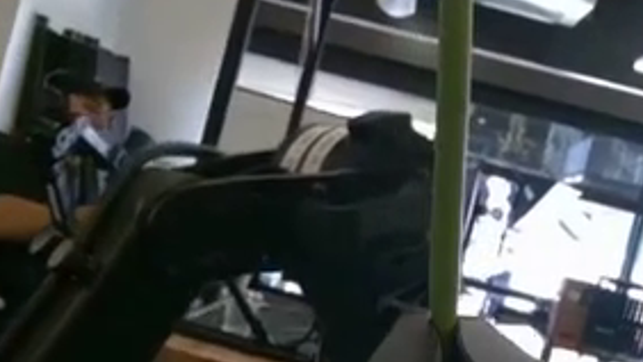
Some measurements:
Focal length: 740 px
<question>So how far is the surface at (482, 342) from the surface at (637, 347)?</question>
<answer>A straight line from the surface at (482, 342) to the surface at (637, 347) would be 3.82 metres long.</answer>
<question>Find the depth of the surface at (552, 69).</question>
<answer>The surface at (552, 69) appears at a camera distance of 4.52 metres.</answer>
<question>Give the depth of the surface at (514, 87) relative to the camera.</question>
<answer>The depth of the surface at (514, 87) is 4.57 metres.</answer>
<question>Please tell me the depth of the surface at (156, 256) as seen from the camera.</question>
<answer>Seen from the camera, the surface at (156, 256) lies at a depth of 0.26 metres.</answer>
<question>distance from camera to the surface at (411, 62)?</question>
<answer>The camera sees the surface at (411, 62) at a depth of 4.60 metres.</answer>
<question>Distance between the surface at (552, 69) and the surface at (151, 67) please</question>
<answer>The estimated distance from the surface at (151, 67) to the surface at (552, 69) is 2.51 metres.</answer>
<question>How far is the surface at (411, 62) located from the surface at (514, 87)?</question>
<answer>Going straight from the surface at (411, 62) to the surface at (514, 87) covers 0.66 metres.</answer>
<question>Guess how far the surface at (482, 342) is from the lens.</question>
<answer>The distance between the lens and the surface at (482, 342) is 0.09 metres.</answer>
